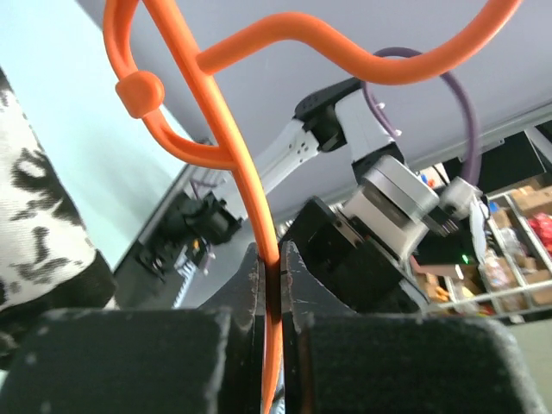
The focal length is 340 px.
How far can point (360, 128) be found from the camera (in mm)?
453

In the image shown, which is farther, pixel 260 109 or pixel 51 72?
pixel 260 109

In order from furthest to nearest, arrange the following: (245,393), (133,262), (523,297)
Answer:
1. (523,297)
2. (133,262)
3. (245,393)

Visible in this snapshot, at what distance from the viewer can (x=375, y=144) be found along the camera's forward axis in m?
0.413

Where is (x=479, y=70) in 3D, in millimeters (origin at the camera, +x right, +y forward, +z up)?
(404, 670, 280)

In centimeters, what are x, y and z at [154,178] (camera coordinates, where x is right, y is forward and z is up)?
(-25.3, 68.5, 6.3)

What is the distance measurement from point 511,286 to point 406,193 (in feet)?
13.420

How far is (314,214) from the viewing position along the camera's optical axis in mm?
271

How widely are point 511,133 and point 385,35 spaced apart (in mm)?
341

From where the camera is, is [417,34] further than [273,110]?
No

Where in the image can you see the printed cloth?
[39,233]

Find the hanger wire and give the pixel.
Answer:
(259, 207)

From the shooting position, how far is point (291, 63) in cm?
72.5

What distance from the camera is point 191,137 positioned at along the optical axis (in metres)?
0.877

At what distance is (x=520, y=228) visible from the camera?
362.8cm

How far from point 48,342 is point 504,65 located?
0.837m

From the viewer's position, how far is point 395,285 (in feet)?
0.807

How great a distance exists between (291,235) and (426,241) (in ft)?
0.396

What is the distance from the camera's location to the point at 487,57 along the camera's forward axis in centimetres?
65.4
